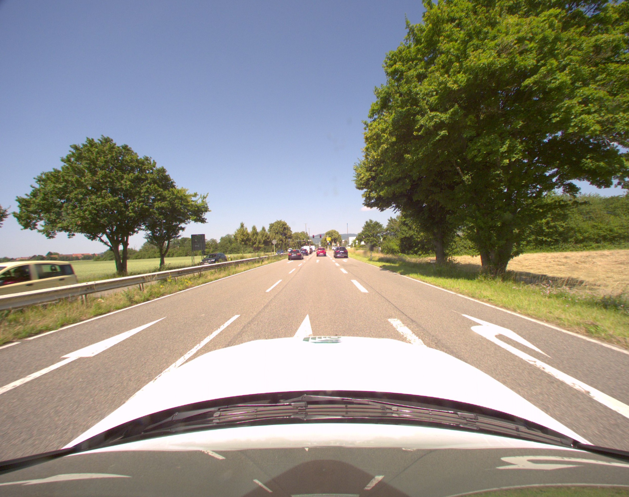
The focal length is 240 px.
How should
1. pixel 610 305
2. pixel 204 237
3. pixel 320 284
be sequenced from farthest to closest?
pixel 204 237
pixel 320 284
pixel 610 305

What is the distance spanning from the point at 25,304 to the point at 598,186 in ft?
61.3

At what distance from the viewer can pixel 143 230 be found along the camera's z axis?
2603cm

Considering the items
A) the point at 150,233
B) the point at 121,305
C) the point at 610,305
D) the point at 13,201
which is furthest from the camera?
the point at 150,233

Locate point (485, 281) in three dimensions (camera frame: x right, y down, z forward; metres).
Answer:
(6.54, 1.33, 9.25)

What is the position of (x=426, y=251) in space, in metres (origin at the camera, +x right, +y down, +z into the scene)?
(20.09, 0.86, 43.81)

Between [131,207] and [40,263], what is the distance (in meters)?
16.6

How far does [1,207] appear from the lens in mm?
14860

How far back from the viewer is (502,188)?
31.1 feet

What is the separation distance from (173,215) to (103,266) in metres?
19.3

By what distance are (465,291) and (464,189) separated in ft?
17.8

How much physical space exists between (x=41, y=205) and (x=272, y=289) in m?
23.6

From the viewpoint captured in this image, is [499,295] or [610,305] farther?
[499,295]

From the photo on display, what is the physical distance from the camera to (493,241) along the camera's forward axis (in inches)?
380

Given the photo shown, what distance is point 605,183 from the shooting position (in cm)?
948

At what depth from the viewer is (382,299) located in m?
6.75

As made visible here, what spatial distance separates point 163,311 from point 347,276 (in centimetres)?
845

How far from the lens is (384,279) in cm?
1087

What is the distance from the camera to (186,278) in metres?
11.9

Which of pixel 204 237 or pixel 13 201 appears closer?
pixel 13 201

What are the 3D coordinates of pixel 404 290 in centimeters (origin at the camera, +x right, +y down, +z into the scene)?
(292, 147, 805)

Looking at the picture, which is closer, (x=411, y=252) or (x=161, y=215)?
(x=161, y=215)

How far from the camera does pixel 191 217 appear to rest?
2768 cm
